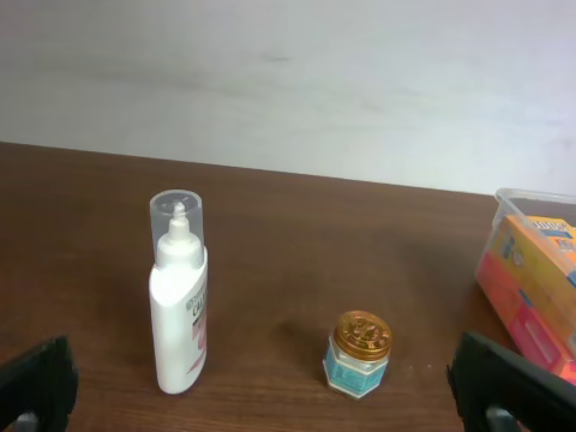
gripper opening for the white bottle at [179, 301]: 3.5 centimetres
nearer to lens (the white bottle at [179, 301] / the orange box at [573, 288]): the white bottle
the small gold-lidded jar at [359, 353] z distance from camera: 26.1 centimetres
